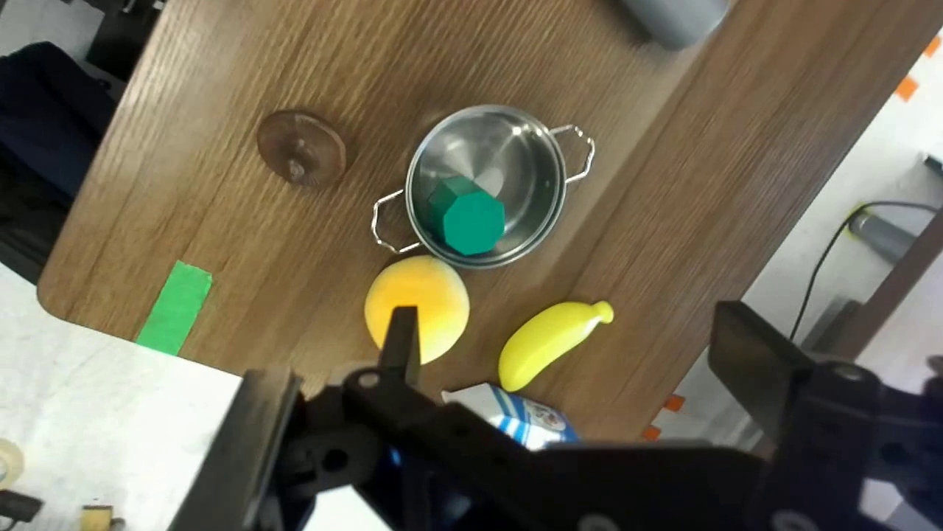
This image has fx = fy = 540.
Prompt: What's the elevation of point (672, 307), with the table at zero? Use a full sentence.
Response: Point (672, 307) is 0.00m above the table.

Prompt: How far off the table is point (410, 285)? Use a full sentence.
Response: Relative to the table, the height of point (410, 285) is 0.04m.

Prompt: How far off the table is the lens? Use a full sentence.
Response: The lens's height over the table is 0.32m.

